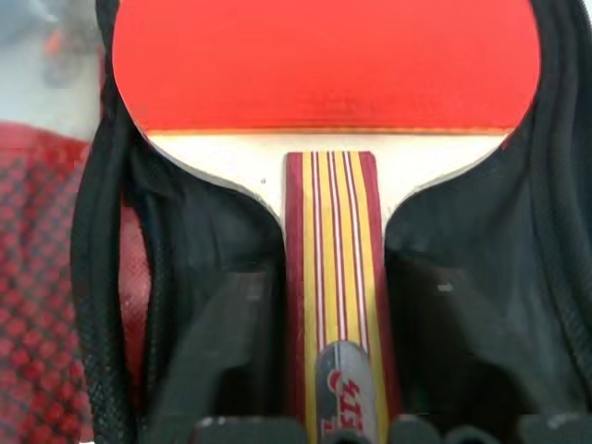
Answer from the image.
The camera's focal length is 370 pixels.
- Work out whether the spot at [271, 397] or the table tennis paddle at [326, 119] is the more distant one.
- The table tennis paddle at [326, 119]
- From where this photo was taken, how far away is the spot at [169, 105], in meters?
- Roughly 0.107 m
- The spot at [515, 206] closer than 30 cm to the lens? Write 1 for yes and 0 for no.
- 1
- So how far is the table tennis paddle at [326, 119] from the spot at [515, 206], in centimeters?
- Roughly 7.3 cm
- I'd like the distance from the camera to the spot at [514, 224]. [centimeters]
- Roughly 12.3 cm
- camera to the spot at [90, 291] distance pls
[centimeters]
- Roughly 10.7 cm
